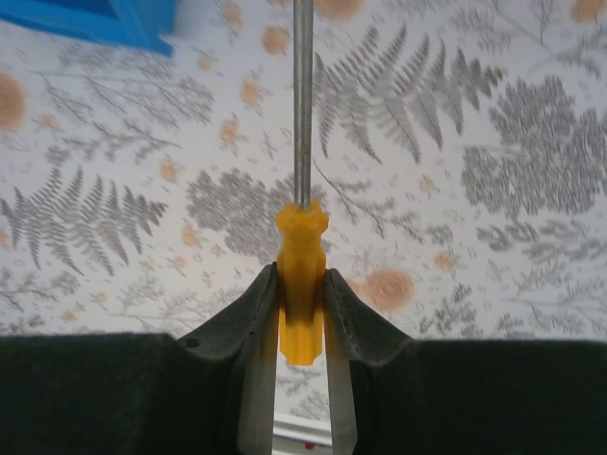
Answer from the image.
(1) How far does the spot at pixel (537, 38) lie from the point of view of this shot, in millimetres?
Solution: 265 mm.
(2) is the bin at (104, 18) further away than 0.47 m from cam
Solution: no
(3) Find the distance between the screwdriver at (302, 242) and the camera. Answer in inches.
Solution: I'd estimate 5.0 in.
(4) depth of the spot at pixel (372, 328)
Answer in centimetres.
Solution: 8.5 cm, roughly.
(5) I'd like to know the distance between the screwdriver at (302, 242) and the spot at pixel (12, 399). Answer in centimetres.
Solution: Roughly 10.0 cm in a straight line.
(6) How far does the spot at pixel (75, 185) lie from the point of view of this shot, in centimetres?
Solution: 33.0 cm, roughly.
